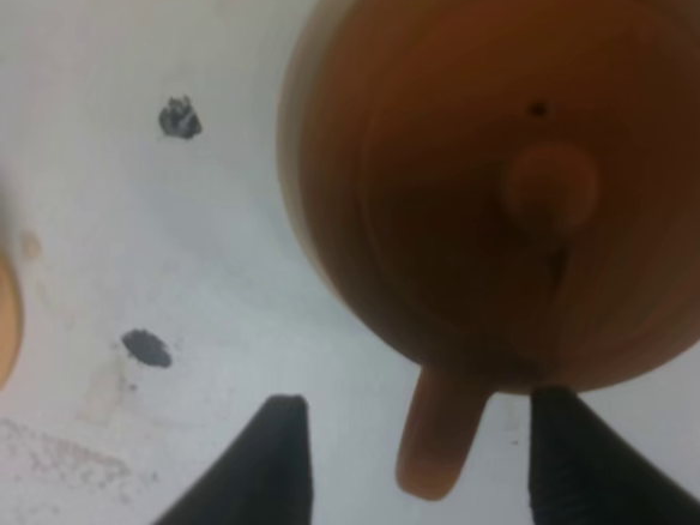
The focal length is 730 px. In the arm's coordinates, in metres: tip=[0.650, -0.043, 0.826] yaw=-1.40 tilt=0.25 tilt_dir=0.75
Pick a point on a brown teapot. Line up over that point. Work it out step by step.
Brown teapot: at (516, 179)
Going straight down, the gripper lands at: (406, 394)
Offset right in the image ~ 0.016 m
Offset up in the image ~ 0.041 m
Image right, in the arm's axes = (cos(yaw), sin(yaw)) = (cos(-1.40), sin(-1.40)) = (0.170, -0.985)
Image up, in the arm's axes = (-sin(yaw), cos(yaw)) = (0.985, 0.170)
Move = offset right * image right + offset up * image up = 0.016 * (0.170, -0.985) + 0.041 * (0.985, 0.170) = (0.043, -0.009) m
Target = tip + move = (0.650, -0.043) + (0.043, -0.009) = (0.693, -0.052) m
Length of the move = sqrt(0.043**2 + (-0.009)**2) = 0.044 m
Lined up already (within 0.02 m)? 0.044 >= 0.02, so no
